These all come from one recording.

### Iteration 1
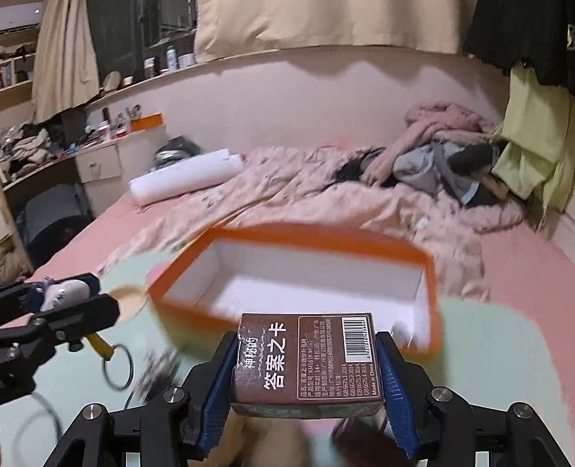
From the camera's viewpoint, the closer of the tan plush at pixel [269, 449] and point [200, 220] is the tan plush at pixel [269, 449].
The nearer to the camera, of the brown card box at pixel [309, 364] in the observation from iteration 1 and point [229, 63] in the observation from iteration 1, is the brown card box at pixel [309, 364] in the observation from iteration 1.
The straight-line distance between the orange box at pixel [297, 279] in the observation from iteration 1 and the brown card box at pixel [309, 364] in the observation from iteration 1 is 9.0 inches.

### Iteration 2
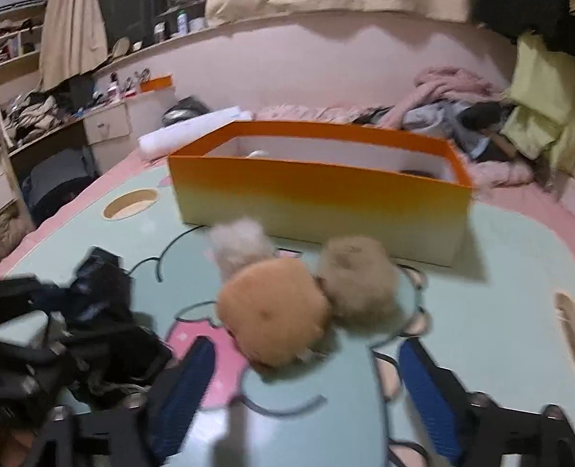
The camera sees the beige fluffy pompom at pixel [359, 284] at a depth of 6.0 inches.

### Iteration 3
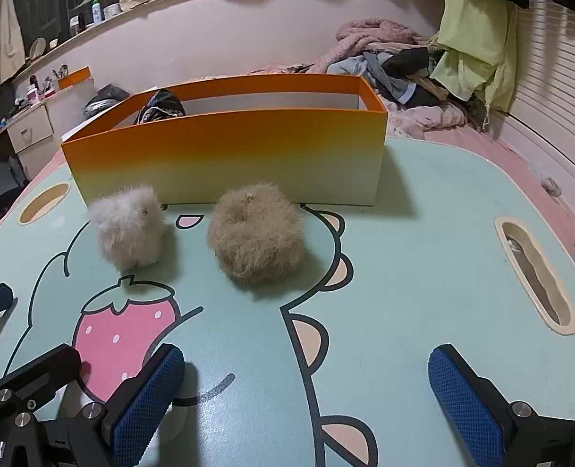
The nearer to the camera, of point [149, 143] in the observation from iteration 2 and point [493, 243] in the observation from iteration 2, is point [493, 243] in the observation from iteration 2.

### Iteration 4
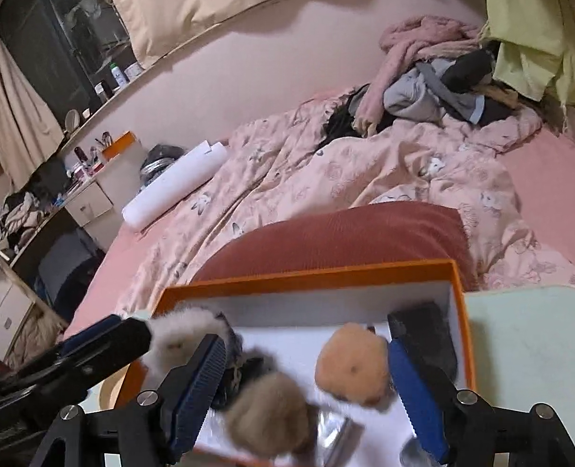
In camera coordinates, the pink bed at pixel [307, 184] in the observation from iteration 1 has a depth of 40.1 inches.
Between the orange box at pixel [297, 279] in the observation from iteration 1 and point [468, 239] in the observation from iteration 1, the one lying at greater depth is point [468, 239] in the observation from iteration 1.
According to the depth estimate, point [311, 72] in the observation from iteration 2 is 50.6 inches from the camera.
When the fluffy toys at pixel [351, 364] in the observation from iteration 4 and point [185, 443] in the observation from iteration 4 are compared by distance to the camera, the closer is point [185, 443] in the observation from iteration 4.
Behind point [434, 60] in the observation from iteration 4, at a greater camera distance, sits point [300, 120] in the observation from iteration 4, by 14.1 inches.
